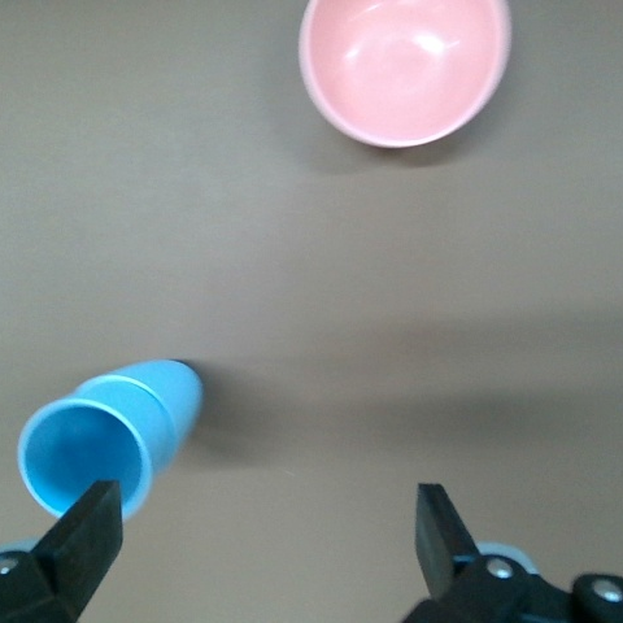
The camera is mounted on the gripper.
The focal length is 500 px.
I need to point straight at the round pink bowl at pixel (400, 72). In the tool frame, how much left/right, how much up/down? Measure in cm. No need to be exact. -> 8 centimeters to the right / 22 centimeters up.
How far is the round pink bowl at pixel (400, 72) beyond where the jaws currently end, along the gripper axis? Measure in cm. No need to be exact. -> 24 centimeters.
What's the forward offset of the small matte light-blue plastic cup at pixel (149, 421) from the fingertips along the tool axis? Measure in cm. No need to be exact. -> 14 centimeters.
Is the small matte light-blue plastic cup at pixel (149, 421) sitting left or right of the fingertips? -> Left.
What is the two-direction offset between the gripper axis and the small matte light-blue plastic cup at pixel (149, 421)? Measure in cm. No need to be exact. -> 8 centimeters to the left / 2 centimeters down.
